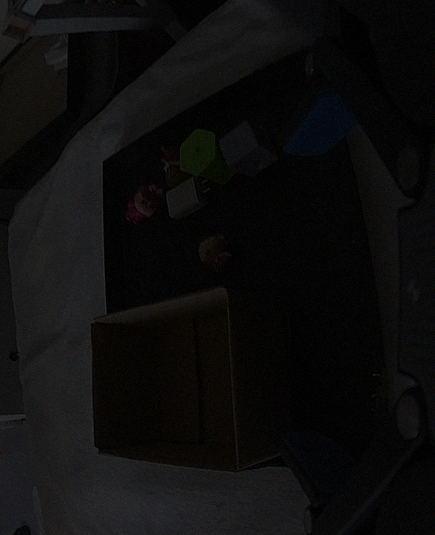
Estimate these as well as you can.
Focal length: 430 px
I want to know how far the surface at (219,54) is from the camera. approximately 49.5 centimetres
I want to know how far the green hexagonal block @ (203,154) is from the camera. approximately 44.1 centimetres
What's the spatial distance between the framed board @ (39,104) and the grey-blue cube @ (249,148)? approximately 66.5 centimetres
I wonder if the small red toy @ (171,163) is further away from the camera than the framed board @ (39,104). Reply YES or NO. NO
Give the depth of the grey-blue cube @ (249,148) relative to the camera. approximately 40.8 centimetres
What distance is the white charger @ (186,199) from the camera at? approximately 48.8 centimetres
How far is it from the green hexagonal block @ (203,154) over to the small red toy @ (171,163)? approximately 6.9 centimetres
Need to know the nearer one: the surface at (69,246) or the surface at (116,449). the surface at (116,449)
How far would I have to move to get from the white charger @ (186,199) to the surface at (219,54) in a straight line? approximately 19.7 centimetres
